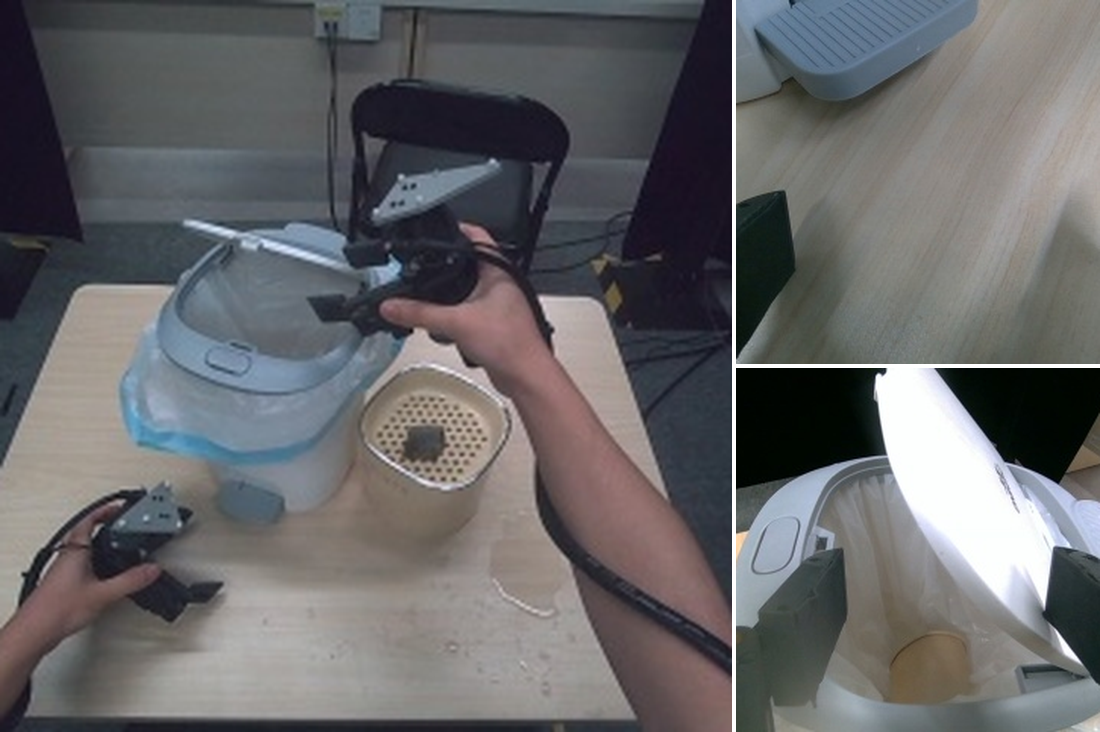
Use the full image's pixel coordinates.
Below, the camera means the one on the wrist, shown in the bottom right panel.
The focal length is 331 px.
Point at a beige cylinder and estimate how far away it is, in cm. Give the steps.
Position in the image: (927, 667)
Opposite edges: (890, 667), (970, 667)
Span in the image = 970 - 890 = 80 px
Physical span: about 7.3 cm
Depth = focal length * physical span / span in the image = 331 * 7.3 / 80 = 30.2 cm
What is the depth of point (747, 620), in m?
0.14
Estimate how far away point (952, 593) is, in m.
0.30
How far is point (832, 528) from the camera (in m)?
0.23
